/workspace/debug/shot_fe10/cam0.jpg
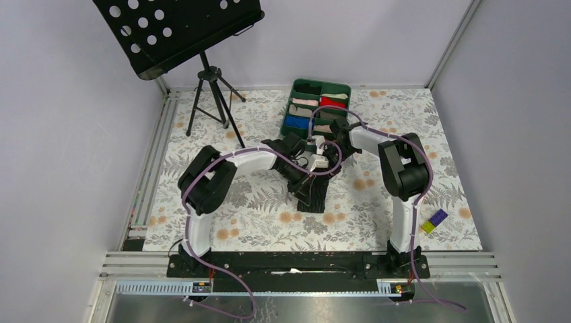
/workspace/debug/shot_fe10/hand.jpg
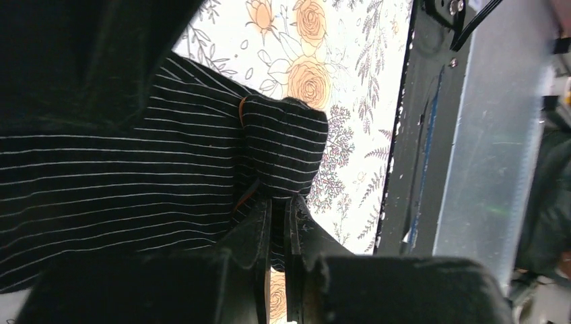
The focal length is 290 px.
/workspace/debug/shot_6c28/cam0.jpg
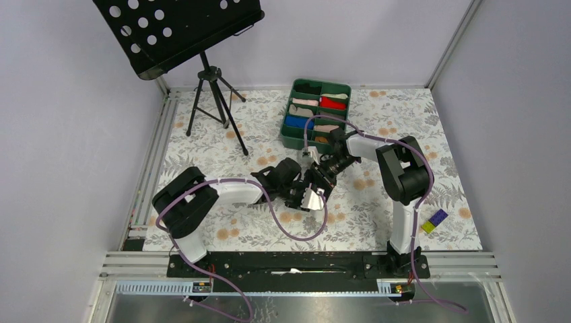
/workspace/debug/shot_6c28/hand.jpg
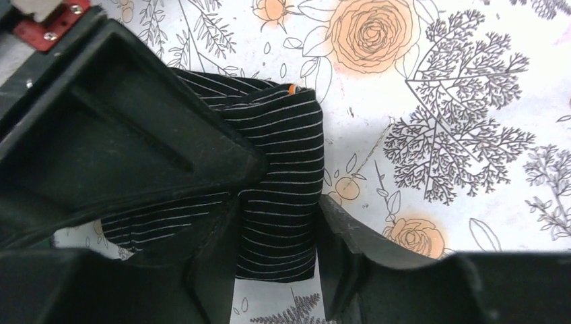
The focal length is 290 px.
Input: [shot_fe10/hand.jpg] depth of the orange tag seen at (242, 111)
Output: 14.5 cm
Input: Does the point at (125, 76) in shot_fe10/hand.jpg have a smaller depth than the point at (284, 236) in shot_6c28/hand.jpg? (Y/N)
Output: Y
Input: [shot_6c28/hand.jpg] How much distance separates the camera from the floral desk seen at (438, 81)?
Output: 13.3 cm
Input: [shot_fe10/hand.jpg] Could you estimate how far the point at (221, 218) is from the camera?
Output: 15.5 cm
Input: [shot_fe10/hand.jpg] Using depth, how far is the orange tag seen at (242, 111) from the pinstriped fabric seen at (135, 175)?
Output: 5.7 cm
